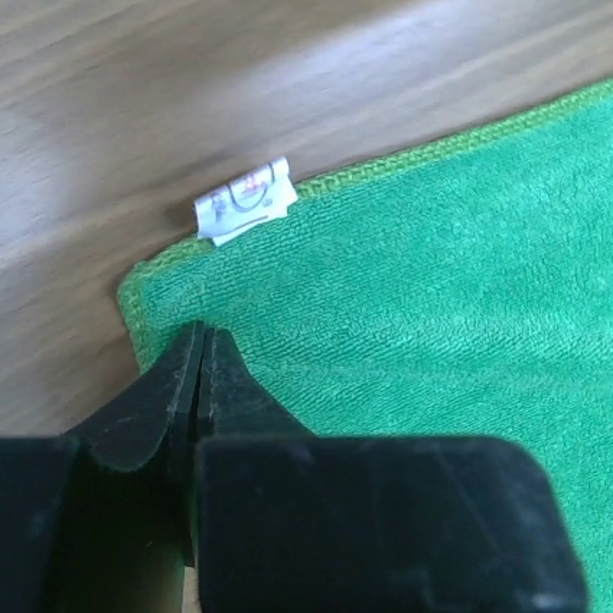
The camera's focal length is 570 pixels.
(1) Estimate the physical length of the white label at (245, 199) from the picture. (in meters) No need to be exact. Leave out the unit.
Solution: 0.03
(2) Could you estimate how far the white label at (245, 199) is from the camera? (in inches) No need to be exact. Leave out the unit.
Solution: 6
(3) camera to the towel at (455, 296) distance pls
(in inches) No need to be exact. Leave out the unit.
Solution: 6
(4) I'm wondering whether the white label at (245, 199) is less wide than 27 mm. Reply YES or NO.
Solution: YES.
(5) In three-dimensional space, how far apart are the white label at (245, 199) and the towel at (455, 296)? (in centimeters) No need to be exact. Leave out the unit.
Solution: 7
